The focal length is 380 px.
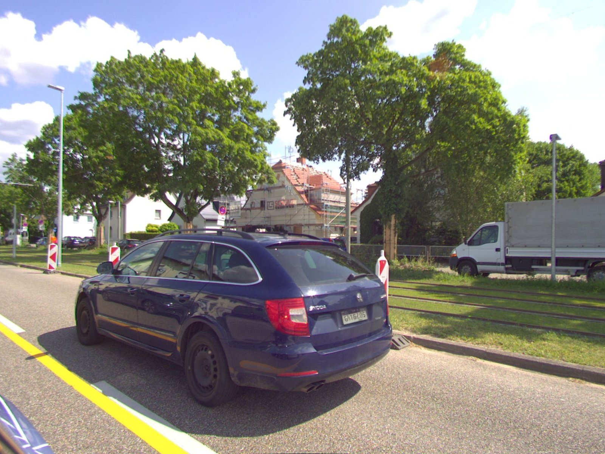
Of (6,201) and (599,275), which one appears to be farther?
(6,201)

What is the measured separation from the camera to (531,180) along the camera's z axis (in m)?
20.1

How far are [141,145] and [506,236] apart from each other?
2223 cm

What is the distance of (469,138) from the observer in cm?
1472

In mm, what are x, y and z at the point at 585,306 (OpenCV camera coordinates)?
(6202, 1688, 8168)

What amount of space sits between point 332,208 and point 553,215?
1105 inches

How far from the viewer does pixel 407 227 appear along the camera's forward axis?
2540 centimetres

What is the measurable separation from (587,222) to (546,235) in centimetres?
120

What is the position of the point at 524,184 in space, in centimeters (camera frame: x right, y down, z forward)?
(1223, -231, 2055)

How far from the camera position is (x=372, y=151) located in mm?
18717

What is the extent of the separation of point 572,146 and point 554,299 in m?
38.8

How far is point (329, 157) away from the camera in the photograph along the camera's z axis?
19.7m

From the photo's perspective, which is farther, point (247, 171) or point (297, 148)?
point (247, 171)

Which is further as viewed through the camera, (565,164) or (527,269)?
(565,164)

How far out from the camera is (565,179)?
37183 millimetres

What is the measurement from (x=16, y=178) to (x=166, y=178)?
34876 mm

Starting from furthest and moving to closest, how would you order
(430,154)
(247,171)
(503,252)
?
(247,171) → (430,154) → (503,252)

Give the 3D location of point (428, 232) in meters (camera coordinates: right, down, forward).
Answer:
(8.02, 0.36, 23.86)

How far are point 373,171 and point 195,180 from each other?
11.6 m

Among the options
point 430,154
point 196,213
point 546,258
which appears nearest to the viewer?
point 546,258

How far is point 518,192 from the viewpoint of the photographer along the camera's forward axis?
68.0ft

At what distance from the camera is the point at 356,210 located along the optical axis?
3421 centimetres

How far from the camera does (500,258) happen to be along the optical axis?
1350 centimetres
